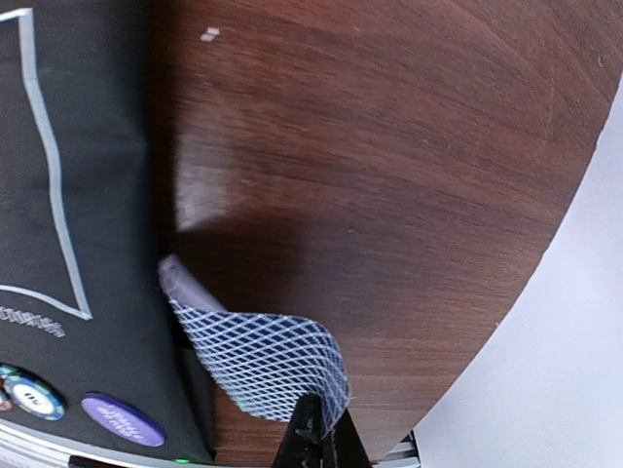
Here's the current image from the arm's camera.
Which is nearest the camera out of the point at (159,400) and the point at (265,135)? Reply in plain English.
It looks like the point at (265,135) is nearer.
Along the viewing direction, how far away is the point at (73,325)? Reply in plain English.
It's roughly 9.8 cm from the lens.
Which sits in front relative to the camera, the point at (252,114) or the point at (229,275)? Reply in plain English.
The point at (252,114) sits closer.
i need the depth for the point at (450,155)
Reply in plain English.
9.7 cm.
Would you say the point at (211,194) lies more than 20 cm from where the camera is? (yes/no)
no
